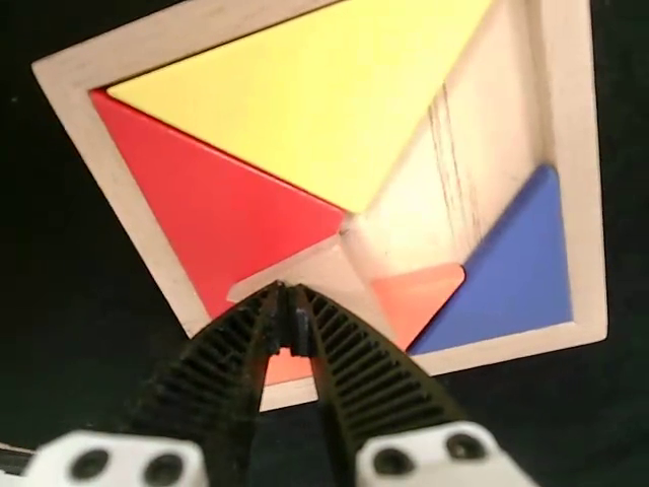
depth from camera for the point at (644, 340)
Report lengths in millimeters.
147 mm, roughly.

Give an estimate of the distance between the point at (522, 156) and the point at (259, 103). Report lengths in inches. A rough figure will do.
Roughly 3 in in a straight line.

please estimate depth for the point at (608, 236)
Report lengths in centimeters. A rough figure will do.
About 13 cm from the camera.

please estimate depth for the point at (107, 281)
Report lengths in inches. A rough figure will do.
The depth is 5 in.

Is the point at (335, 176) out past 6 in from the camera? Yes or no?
No

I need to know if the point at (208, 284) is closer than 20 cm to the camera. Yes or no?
Yes

